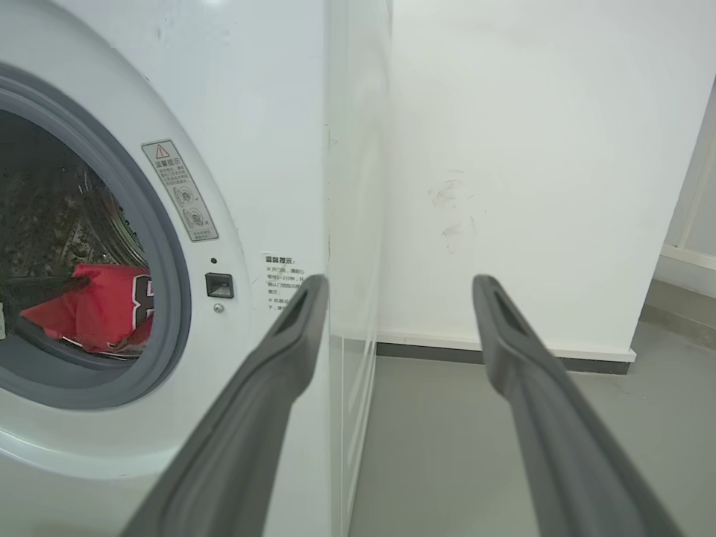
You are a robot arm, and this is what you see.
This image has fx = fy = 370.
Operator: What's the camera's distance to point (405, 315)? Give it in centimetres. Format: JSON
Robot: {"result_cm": 98.3}
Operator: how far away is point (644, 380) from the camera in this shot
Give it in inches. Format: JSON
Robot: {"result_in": 35.5}
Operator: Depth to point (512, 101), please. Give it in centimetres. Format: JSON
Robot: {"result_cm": 75.3}
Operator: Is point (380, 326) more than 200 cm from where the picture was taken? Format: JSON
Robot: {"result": false}
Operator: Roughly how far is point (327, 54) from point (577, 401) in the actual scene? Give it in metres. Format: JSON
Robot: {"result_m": 0.238}
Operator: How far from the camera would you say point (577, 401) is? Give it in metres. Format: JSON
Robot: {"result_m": 0.066}
